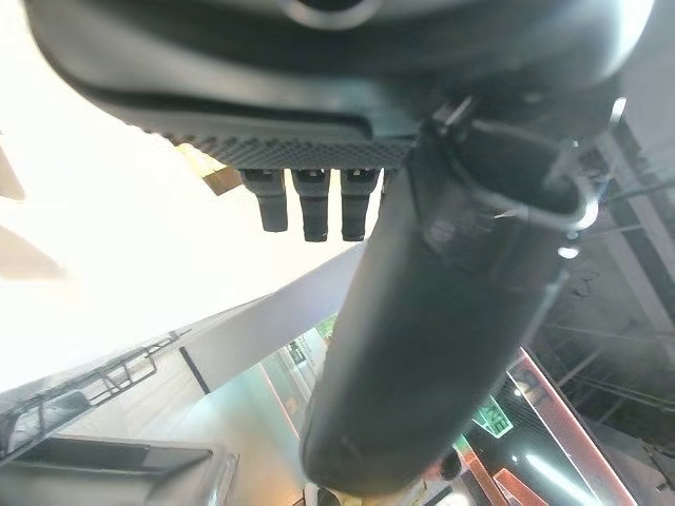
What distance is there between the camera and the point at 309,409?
87mm

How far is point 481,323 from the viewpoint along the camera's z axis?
0.06 m

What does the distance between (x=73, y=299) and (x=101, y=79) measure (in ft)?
0.50

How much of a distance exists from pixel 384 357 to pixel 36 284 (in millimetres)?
164

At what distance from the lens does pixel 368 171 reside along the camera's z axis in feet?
0.37

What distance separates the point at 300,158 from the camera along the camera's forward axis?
7.1 cm

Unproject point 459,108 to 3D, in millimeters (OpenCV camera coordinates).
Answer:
(17, -25, 51)

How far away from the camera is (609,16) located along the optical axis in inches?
1.61

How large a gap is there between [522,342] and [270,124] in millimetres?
61

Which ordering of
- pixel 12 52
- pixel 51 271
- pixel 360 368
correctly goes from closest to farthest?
pixel 360 368
pixel 51 271
pixel 12 52

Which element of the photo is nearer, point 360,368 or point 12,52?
point 360,368

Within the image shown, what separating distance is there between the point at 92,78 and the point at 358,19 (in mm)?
40

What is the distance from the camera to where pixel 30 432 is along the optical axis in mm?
320

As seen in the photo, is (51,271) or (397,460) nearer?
(397,460)

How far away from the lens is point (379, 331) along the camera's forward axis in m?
0.06

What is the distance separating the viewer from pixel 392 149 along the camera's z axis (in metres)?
0.06

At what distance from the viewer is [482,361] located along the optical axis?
0.205 ft

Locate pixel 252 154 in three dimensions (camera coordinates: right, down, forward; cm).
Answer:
(-2.1, -2.4, 6.9)

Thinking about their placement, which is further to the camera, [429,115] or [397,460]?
[397,460]

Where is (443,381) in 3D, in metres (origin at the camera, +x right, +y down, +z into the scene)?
(0.019, 0.023, 0.065)

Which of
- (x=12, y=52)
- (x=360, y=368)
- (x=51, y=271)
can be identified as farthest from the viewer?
(x=12, y=52)
